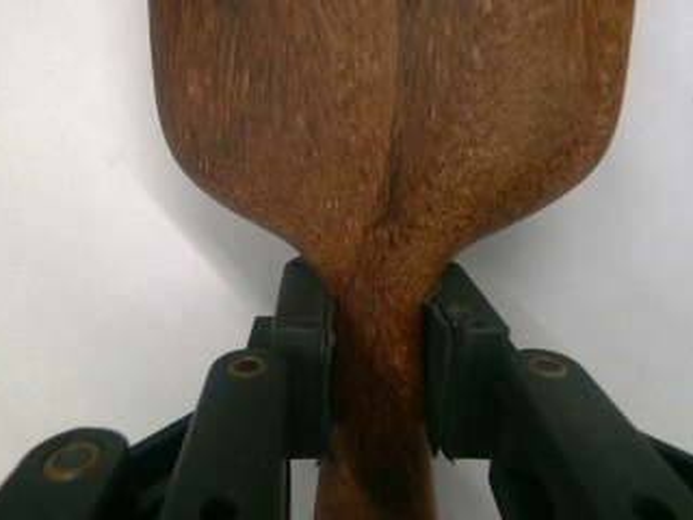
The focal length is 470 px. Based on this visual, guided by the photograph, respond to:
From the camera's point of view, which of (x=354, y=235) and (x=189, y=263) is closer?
(x=354, y=235)

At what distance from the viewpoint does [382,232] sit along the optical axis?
71mm

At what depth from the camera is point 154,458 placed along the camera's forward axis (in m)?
0.060

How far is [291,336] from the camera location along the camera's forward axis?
0.067m

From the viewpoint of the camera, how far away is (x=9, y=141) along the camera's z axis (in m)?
0.112

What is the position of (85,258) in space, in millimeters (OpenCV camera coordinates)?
(-63, 0, 111)

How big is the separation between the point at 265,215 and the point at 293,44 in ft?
0.086

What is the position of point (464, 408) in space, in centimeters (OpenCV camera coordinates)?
(1.7, 2.1, 6.8)

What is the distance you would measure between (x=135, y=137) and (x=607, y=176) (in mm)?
114

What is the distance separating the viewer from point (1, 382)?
109 mm

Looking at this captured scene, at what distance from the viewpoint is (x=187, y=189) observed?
0.112 metres

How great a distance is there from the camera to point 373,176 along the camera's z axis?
2.72 inches

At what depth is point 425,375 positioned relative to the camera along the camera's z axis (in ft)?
0.246

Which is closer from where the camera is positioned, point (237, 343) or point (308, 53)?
point (308, 53)

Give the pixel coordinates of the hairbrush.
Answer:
(390, 141)

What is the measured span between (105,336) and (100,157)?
0.143 feet

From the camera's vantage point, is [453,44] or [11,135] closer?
[453,44]

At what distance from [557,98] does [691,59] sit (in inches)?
2.96
